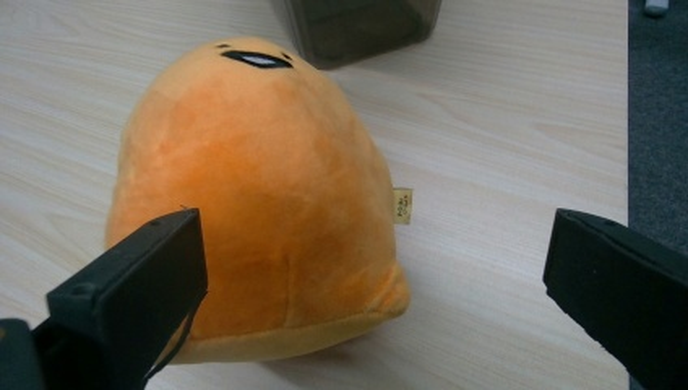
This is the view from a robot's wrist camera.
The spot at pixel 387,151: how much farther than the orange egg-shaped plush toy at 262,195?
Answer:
0.141m.
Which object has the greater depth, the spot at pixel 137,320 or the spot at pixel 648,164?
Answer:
Probably the spot at pixel 648,164.
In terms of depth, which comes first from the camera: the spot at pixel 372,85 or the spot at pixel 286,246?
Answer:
The spot at pixel 286,246 is in front.
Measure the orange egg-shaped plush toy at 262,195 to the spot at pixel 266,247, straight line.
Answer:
About 0.016m.
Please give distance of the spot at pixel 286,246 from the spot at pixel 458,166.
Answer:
They're about 0.161m apart.
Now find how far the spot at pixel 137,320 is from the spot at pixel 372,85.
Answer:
Roughly 0.259m.
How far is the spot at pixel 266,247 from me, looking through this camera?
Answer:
About 0.104m.
